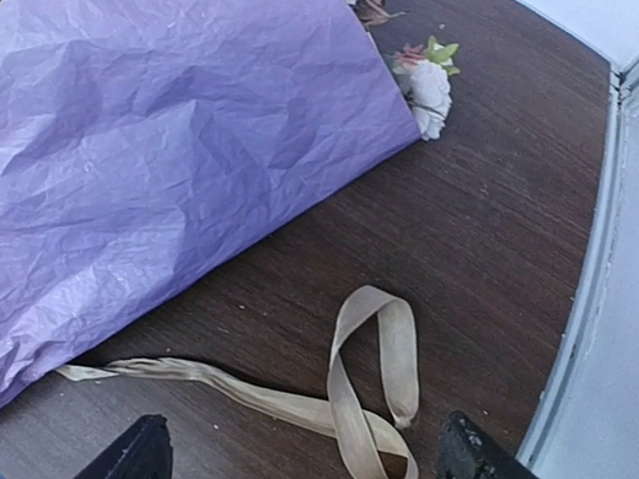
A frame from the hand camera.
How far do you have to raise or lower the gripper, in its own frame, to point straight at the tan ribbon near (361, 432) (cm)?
down: 14.6
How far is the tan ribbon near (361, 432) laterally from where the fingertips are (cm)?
right: 4.2
